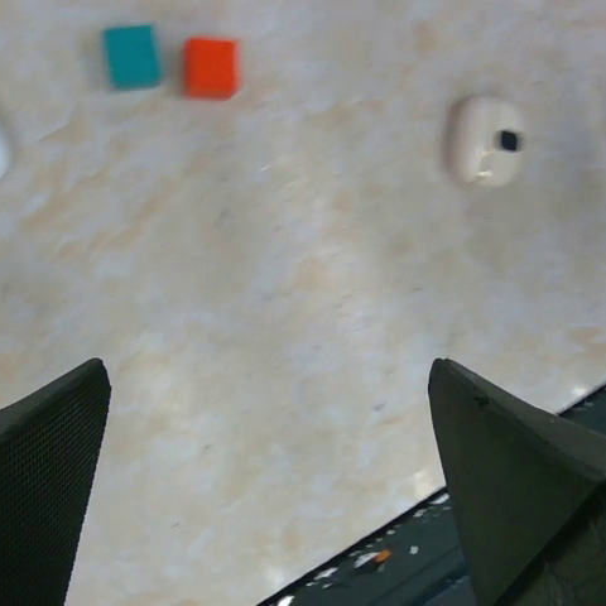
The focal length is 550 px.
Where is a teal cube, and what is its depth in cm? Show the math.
Pixel: (129, 43)
Edges: (108, 62), (156, 52)
Apparent span = √((156 − 108)² + (62 − 52)²) = 49 px
True span ≈ 2.4 cm
Distance = focal length × true span ÷ apparent span = 550 × 2.4 ÷ 49 = 26.9 cm
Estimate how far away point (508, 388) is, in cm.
38.1
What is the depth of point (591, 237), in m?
0.385
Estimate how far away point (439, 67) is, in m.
0.336
